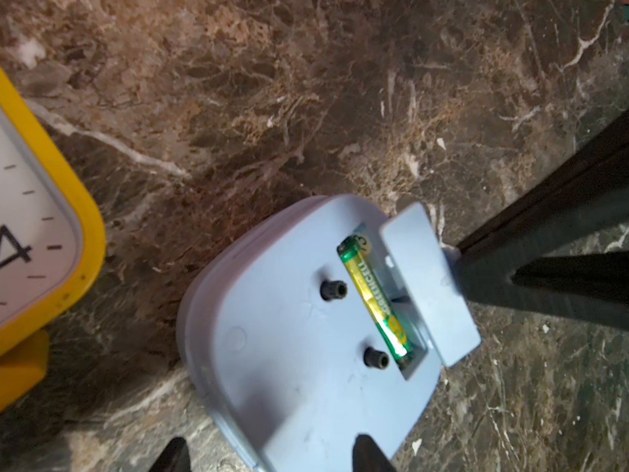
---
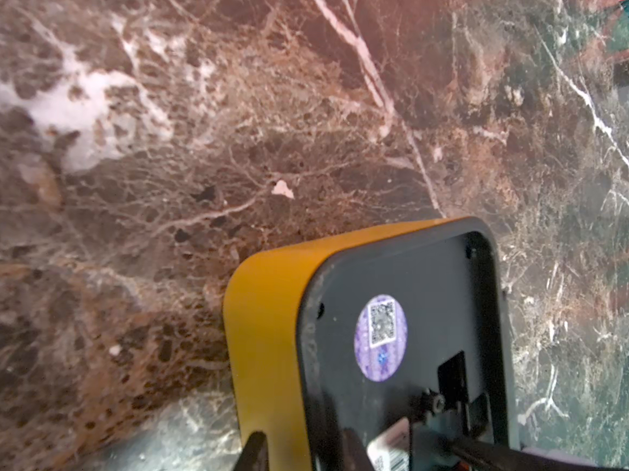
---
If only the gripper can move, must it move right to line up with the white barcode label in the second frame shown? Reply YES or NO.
YES
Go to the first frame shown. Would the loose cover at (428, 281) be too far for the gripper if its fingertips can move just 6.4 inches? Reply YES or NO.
NO
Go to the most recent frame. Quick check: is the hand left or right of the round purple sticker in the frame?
left
